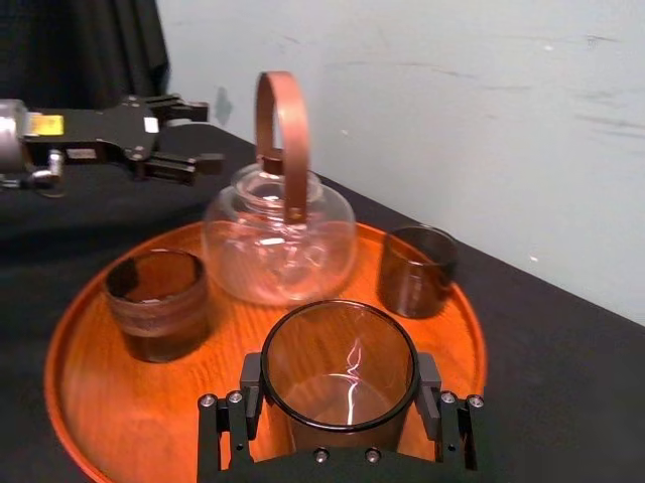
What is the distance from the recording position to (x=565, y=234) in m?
0.39

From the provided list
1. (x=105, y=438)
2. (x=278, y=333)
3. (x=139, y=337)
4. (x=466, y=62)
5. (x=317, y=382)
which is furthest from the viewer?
(x=466, y=62)

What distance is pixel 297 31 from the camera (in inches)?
22.98

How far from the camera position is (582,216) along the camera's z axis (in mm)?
373

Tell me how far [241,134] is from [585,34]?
609mm

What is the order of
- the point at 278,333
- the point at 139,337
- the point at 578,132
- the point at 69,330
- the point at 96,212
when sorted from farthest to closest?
the point at 96,212, the point at 578,132, the point at 69,330, the point at 139,337, the point at 278,333

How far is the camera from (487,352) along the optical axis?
318 millimetres

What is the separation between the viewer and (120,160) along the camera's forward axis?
340 millimetres

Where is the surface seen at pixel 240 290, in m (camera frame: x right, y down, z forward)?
(-0.072, 0.037, 0.340)

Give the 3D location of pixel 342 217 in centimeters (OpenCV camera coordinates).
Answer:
(1.6, -2.7, 36.1)

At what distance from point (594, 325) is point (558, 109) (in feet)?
0.65

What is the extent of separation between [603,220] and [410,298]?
196mm

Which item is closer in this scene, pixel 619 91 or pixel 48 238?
pixel 619 91

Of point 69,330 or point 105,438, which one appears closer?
point 105,438

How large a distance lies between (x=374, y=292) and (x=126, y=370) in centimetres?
21.6

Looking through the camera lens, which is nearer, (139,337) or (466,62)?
(139,337)

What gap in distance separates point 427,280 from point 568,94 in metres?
0.21

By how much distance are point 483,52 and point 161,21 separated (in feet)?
2.64

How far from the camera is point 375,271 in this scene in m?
0.40

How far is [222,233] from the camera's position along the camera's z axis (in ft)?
1.11

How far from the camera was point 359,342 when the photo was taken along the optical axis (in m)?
0.20

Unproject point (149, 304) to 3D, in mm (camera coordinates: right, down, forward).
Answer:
(-116, 38, 262)

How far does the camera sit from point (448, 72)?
0.43 meters
